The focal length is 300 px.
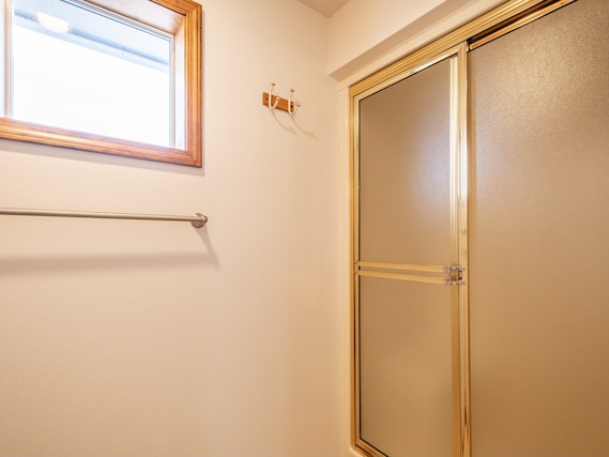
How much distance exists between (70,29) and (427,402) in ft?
6.45

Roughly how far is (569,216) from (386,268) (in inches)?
26.2

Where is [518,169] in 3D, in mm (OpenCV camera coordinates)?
(717, -198, 1032)

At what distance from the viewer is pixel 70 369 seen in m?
0.90

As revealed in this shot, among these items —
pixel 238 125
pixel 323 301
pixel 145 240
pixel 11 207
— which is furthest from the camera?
pixel 323 301

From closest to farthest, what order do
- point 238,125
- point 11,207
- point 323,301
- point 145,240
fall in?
point 11,207 < point 145,240 < point 238,125 < point 323,301

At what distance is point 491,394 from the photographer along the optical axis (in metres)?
1.09

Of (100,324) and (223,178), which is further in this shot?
(223,178)

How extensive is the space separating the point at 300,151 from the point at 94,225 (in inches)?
36.4

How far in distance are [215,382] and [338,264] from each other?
0.82 meters

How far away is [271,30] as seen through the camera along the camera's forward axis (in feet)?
4.51

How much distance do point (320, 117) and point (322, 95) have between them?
116 mm

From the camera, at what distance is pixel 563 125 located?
3.09 feet

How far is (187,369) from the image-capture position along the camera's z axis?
1.11 metres

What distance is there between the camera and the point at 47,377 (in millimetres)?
862

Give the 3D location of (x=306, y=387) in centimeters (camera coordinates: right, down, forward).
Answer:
(1, 78, 146)

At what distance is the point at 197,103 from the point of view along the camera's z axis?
3.75 ft

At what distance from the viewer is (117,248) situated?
0.99 meters

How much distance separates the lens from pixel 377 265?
144cm

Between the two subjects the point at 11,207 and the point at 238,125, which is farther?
the point at 238,125

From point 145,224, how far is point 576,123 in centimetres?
142

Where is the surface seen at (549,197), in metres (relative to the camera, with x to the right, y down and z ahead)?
(0.76, -0.10, 0.97)

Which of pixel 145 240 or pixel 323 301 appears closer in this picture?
pixel 145 240
